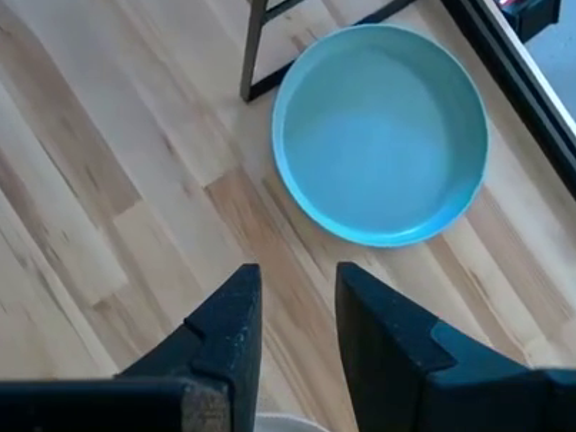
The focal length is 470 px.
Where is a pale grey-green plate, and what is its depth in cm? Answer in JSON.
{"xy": [380, 133], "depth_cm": 40.1}
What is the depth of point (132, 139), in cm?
37.9
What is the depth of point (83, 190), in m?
0.371
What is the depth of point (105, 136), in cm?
37.6
